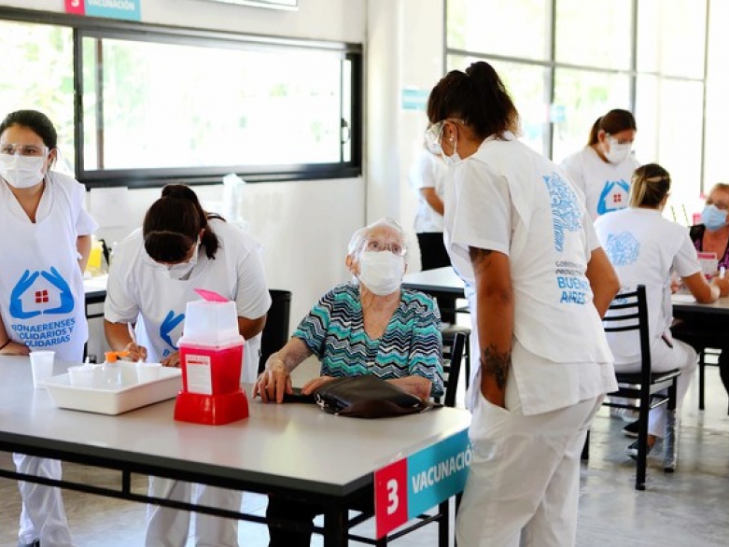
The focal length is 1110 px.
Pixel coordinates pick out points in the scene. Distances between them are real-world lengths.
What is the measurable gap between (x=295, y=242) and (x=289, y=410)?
15.3 ft

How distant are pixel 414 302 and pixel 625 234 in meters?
1.91

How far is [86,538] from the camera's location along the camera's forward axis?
3.88 m

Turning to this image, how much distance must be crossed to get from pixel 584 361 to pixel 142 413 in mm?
1060

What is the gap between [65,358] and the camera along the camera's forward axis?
12.2 feet

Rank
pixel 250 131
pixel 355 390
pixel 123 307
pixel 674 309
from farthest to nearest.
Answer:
pixel 250 131 → pixel 674 309 → pixel 123 307 → pixel 355 390

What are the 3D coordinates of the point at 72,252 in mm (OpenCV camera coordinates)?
(-987, -71, 3764)

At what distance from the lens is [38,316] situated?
3647 millimetres

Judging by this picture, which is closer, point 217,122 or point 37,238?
point 37,238

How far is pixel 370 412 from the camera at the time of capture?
8.54 ft

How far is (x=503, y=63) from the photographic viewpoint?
30.5 feet

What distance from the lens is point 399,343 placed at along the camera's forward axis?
2.98m

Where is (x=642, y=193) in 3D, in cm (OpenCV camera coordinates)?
(117, -34, 468)

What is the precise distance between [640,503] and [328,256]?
3.74m

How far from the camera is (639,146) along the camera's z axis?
12161 millimetres

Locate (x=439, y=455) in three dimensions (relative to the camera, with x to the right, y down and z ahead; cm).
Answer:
(16, 39, 238)

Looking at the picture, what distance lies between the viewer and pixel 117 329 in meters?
3.32

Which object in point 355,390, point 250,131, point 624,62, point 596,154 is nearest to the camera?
point 355,390

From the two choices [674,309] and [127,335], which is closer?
[127,335]

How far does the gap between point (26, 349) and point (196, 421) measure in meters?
1.22

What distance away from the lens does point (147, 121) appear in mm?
6273

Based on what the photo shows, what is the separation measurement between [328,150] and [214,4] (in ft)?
4.91
